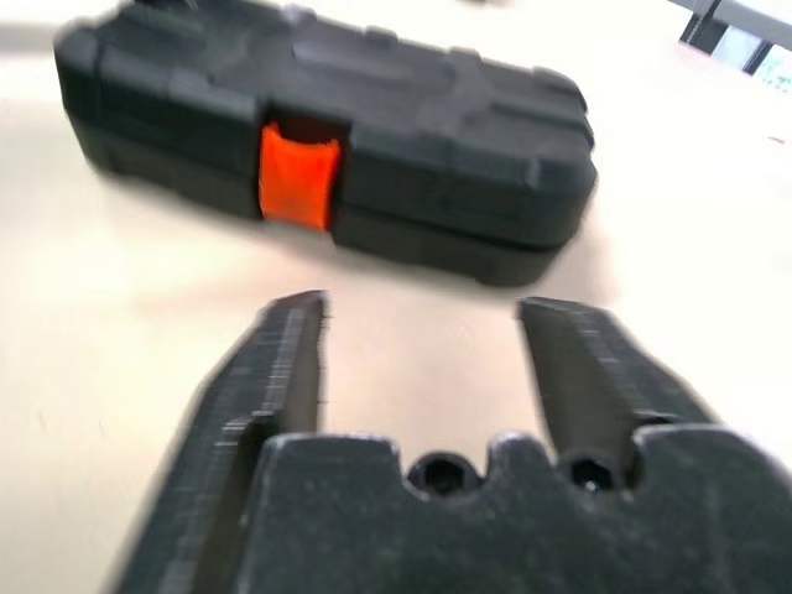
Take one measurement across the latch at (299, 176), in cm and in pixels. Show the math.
True span ≈ 3.0 cm
Edges: (260, 169), (332, 182)
Apparent span = √((332 - 260)² + (182 - 169)²) = 73 px
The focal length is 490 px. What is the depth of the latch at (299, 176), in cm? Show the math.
Depth = focal length × true span / apparent span = 490 × 3.0 / 73 = 20.1 cm
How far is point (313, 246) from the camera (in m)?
0.22
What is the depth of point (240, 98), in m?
0.18
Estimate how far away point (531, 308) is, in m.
0.10
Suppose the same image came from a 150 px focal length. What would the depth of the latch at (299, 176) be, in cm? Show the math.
Depth = focal length × true span / apparent span = 150 × 3.0 / 73 = 6.2 cm
